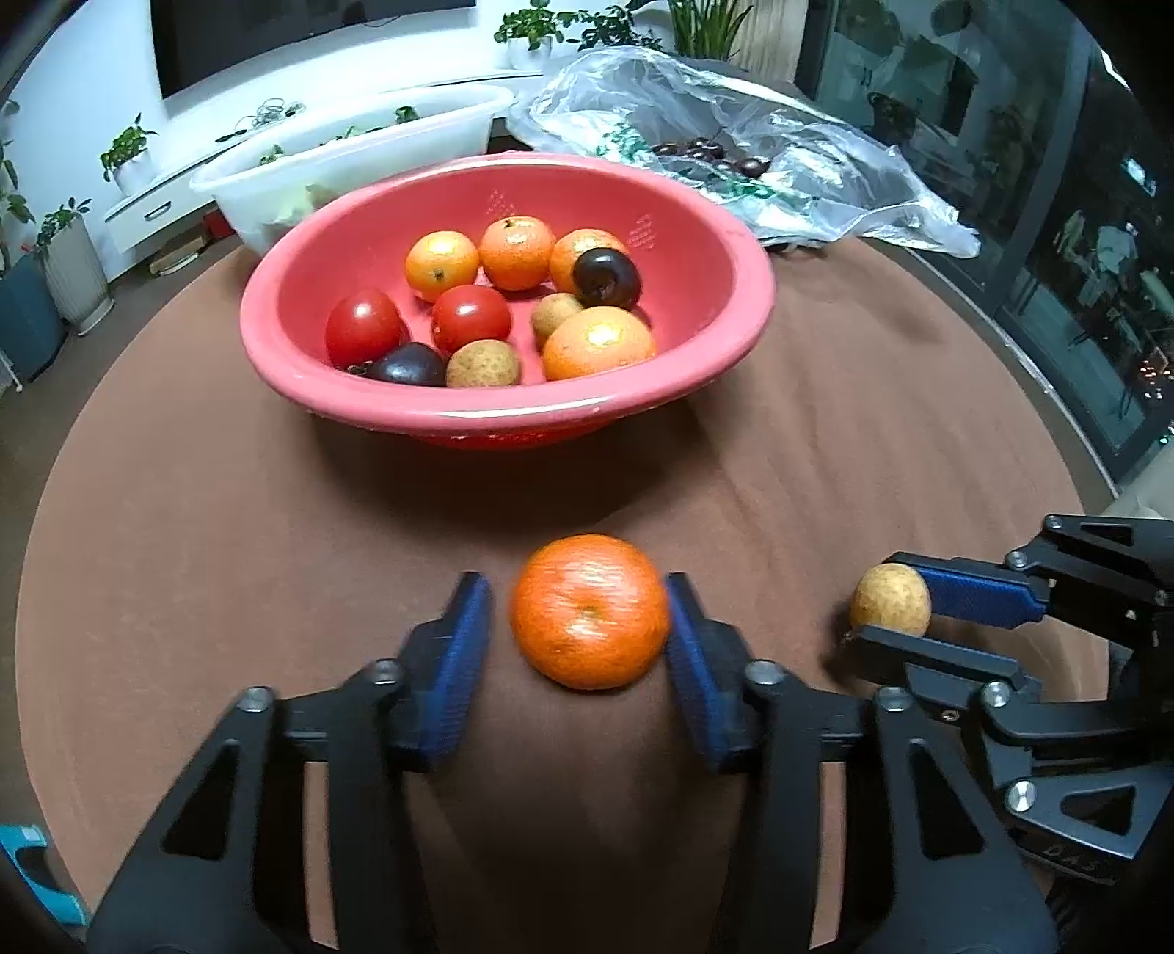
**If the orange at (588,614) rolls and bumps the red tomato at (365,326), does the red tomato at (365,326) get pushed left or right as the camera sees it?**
Left.

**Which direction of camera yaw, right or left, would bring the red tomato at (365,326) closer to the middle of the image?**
Left.

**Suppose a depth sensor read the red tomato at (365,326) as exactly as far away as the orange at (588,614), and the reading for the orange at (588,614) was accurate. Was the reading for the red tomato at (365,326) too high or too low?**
Too low.

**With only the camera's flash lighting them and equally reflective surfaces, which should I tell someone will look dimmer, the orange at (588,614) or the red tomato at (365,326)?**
The red tomato.

